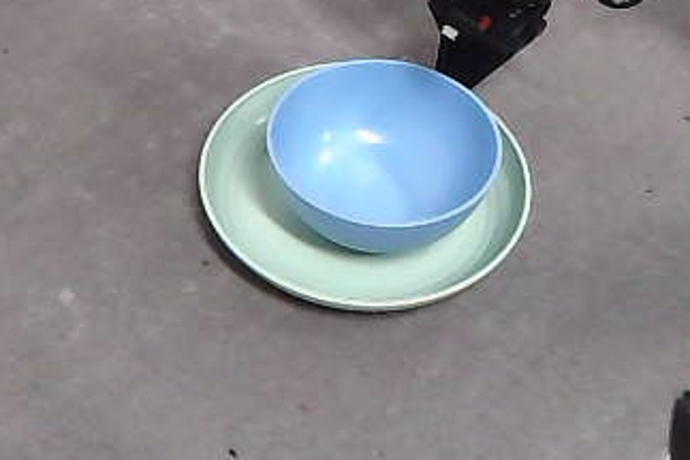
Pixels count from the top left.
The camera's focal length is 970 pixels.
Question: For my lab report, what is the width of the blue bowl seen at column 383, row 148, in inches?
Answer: 5.4 inches.

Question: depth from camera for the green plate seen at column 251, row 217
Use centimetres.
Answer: 57.4 centimetres.

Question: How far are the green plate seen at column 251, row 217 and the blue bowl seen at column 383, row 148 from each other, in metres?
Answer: 0.102 metres.

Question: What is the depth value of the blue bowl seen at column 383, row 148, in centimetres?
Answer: 61.9 centimetres.

